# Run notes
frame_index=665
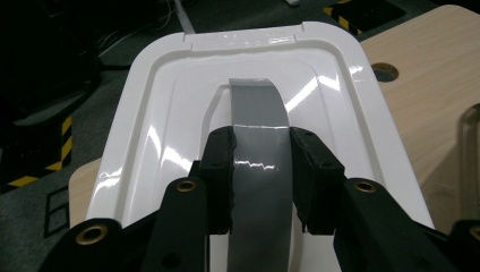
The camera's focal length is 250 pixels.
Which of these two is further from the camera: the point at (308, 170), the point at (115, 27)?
The point at (115, 27) sits farther back.

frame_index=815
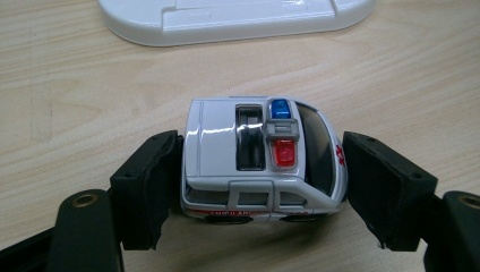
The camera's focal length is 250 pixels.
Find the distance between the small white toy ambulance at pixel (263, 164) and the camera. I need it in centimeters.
I'd estimate 7.4 centimeters.

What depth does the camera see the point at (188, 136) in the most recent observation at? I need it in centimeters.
Close to 7.8 centimeters.

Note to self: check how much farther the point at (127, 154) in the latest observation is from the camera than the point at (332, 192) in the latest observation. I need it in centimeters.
by 3.5 centimeters

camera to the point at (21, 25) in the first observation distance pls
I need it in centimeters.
The point at (21, 25) in the first observation sits about 117.9 centimeters away.

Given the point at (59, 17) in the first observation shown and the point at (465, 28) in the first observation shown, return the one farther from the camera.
The farther one is the point at (59, 17) in the first observation shown.

